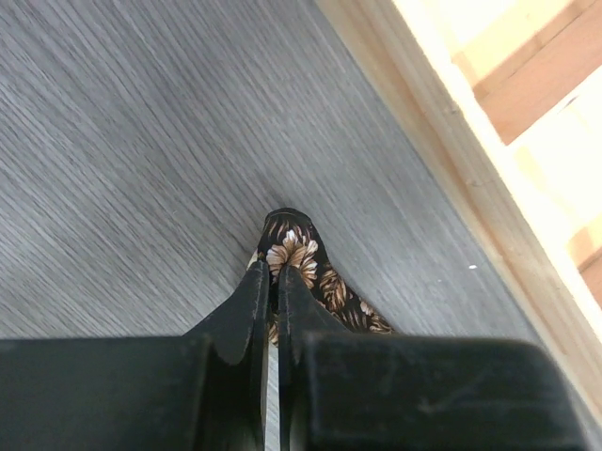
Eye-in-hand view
The point at (569, 156) lies at roughly 20 cm from the camera.
Straight-line distance, the point at (79, 44) to the point at (60, 270): 9 cm.
A straight line from the point at (403, 38) to the point at (569, 156) would be 12 cm long.
